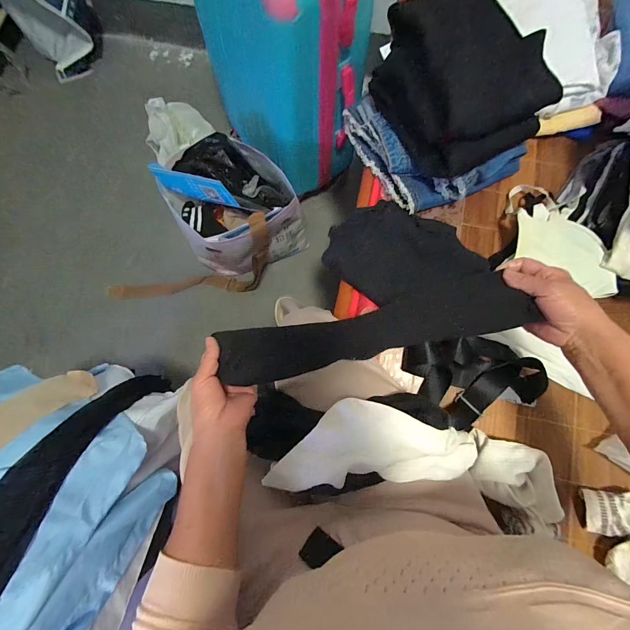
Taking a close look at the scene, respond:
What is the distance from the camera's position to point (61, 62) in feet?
3.973

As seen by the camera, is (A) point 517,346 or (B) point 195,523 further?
(A) point 517,346

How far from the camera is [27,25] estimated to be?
1.140 meters

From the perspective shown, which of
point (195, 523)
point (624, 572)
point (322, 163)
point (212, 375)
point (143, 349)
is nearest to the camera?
point (195, 523)

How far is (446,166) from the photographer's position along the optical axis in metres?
0.519

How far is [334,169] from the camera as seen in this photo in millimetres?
985

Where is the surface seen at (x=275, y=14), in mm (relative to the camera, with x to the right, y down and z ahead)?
(-67, -521, 555)

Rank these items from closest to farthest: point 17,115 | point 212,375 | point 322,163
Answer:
point 212,375
point 322,163
point 17,115

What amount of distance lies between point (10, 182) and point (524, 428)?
1777 millimetres

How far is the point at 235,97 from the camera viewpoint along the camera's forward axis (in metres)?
0.906

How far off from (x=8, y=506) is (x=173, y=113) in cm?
116.9

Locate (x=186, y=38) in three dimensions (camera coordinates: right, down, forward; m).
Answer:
(-0.483, -1.041, 1.216)

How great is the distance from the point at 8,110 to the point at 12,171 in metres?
0.209

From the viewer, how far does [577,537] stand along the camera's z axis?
1.514 feet

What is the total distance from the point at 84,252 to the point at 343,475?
5.008ft

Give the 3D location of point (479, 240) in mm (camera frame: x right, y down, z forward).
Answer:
(297, -135, 573)

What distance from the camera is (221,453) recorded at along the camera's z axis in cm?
33.6

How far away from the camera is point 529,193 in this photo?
0.574 metres

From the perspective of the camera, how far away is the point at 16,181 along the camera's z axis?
1230 millimetres

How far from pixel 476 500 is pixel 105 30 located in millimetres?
1755

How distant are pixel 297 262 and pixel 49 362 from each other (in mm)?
861

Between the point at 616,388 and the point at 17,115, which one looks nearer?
the point at 616,388
